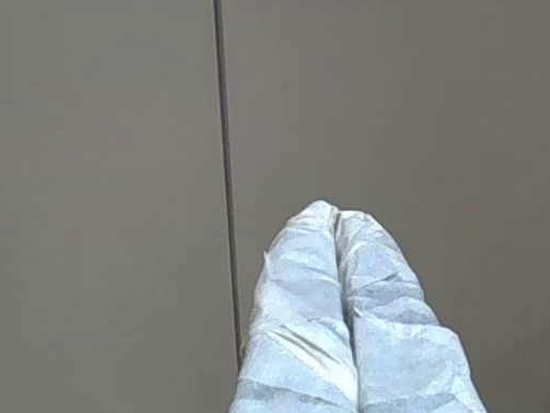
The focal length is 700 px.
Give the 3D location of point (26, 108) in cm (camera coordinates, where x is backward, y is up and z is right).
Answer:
(-48.4, 6.6, -16.9)

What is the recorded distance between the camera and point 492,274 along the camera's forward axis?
22.39 inches

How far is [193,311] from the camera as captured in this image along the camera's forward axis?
605 mm

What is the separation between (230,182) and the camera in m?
0.514

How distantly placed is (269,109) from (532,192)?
0.204 metres

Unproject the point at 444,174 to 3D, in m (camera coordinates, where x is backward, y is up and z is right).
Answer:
(-0.510, 0.022, 0.122)

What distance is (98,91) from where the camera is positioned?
47.3cm

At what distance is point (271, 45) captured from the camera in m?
0.446

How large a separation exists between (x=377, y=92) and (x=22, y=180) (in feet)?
0.875

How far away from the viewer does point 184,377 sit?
665 mm

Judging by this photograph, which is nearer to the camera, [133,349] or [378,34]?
[378,34]

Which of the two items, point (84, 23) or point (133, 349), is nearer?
point (84, 23)

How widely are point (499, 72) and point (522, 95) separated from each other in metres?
0.025

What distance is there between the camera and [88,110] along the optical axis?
483 mm

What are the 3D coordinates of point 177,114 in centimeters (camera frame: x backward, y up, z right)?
(-48.1, 6.1, -6.6)

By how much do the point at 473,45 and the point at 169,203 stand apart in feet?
0.789

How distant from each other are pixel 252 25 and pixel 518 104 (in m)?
0.182

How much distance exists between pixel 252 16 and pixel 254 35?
0.012m

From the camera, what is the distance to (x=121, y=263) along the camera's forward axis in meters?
0.573

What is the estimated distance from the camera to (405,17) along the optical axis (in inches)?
17.09
